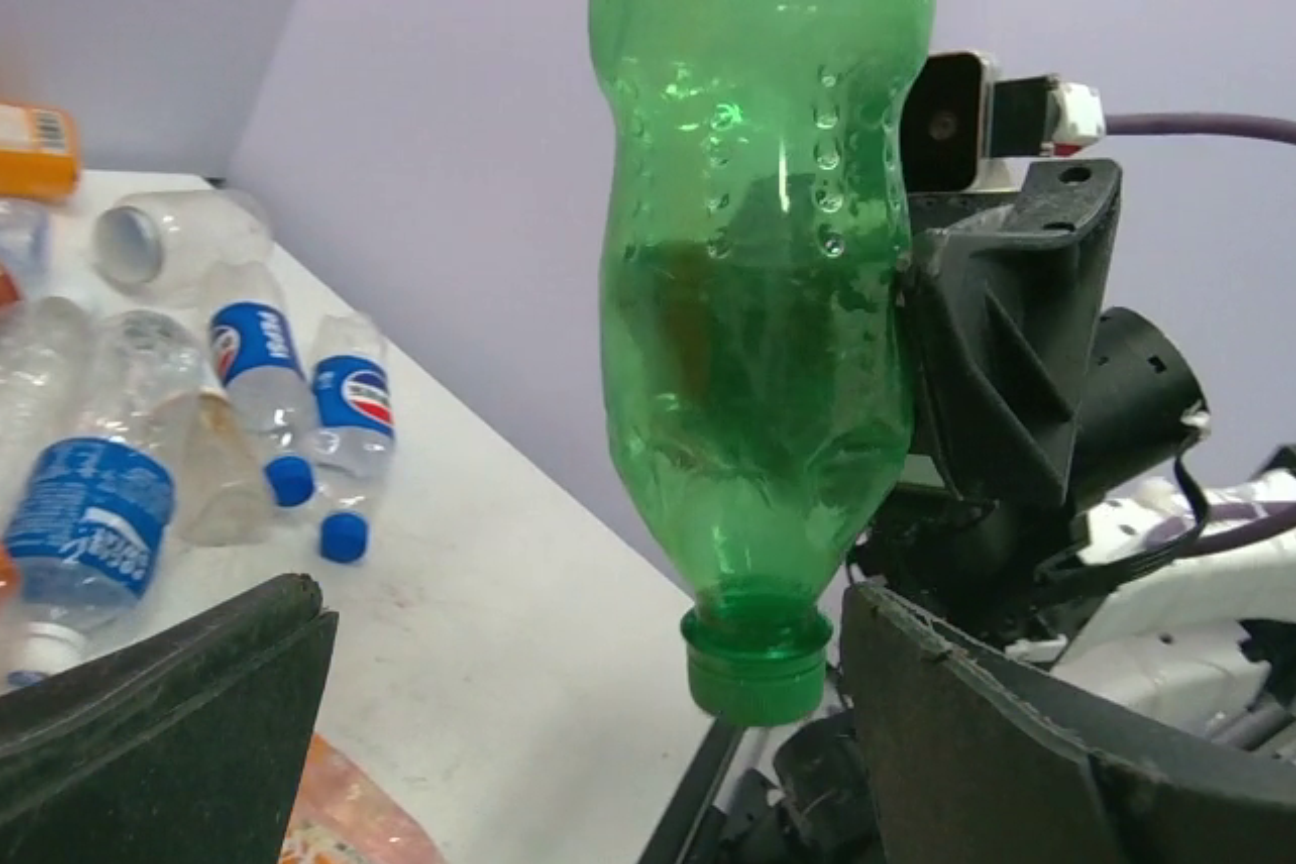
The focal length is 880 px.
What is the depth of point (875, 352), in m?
0.162
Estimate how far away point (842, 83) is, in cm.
15.9
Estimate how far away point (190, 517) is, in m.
0.496
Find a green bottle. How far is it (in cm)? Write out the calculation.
Position in the image: (753, 85)
Opposite edges: (604, 363), (903, 363)
Size in pixels = 903 - 604 = 299 px
Real size ≈ 5.7 cm
Distance = focal length * real size / size in pixels = 880 * 5.7 / 299 = 16.8 cm
